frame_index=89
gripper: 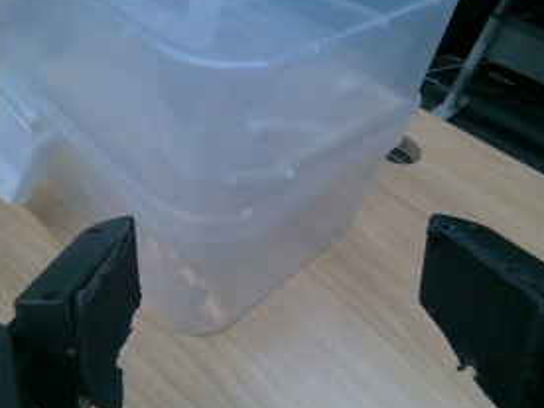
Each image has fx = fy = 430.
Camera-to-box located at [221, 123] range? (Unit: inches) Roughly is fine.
6 inches

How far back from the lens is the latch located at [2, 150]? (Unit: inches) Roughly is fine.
9 inches

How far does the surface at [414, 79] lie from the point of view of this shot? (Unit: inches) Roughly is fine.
9 inches

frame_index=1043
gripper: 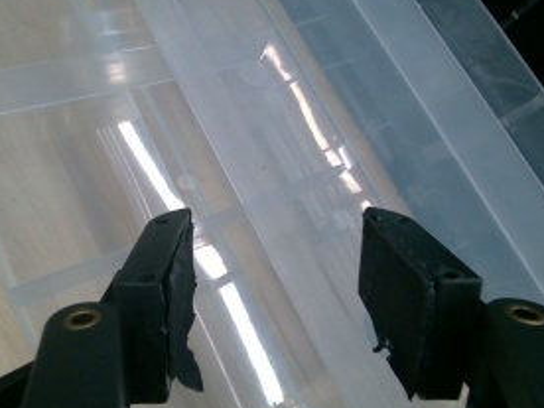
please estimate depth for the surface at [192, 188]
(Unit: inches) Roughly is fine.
13 inches

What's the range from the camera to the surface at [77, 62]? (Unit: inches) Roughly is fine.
13 inches

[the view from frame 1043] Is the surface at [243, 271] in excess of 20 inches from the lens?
no

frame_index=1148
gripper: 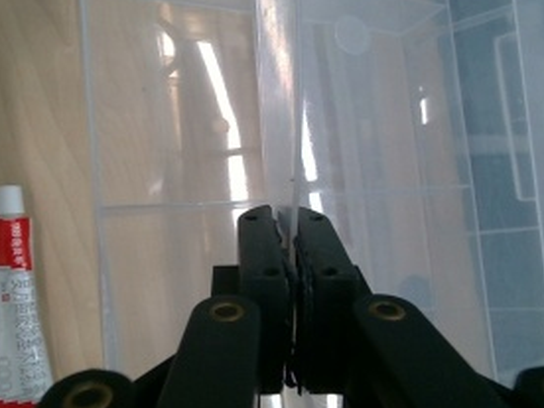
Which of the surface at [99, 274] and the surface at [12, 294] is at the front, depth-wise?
the surface at [12, 294]

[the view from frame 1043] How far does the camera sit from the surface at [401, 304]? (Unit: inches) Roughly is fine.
3 inches

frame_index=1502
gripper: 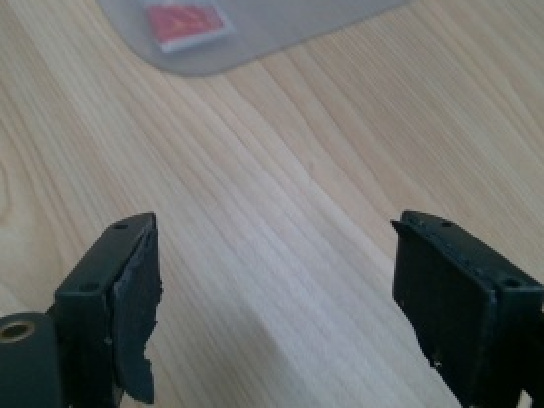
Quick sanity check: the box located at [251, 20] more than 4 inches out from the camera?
yes

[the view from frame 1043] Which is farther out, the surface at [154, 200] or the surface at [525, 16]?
the surface at [525, 16]

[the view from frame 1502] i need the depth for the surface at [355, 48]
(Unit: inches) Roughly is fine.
8 inches

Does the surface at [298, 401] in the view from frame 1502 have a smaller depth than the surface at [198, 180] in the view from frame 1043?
yes

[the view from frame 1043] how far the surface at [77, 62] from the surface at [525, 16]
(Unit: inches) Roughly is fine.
74 inches

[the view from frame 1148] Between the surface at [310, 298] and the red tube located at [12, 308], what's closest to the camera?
the surface at [310, 298]

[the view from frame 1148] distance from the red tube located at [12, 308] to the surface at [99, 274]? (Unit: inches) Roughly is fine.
2 inches

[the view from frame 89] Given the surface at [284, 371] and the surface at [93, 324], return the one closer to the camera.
the surface at [93, 324]

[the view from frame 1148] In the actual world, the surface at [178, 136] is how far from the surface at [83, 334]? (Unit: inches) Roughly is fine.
6 inches

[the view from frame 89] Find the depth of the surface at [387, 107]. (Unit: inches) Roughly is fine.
9 inches

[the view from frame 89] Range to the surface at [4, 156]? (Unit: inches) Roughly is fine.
9 inches

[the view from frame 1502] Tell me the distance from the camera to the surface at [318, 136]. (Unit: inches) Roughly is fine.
7 inches

